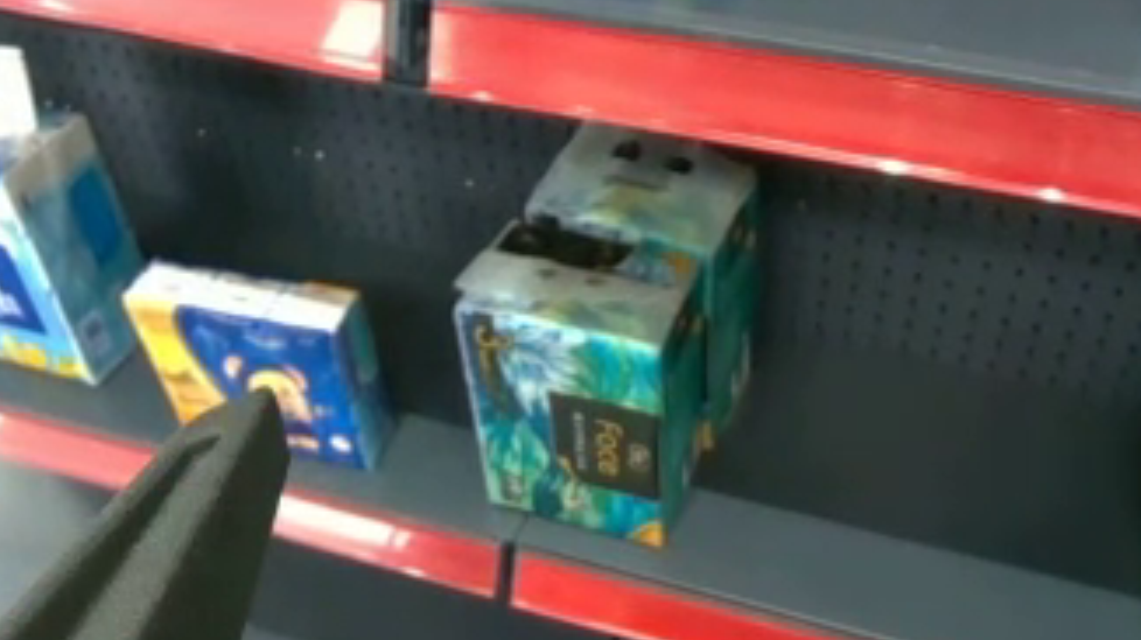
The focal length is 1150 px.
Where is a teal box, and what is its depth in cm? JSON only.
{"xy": [582, 313], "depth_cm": 66.7}
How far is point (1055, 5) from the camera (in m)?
0.502
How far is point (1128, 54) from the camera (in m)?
0.472
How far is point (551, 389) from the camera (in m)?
0.702
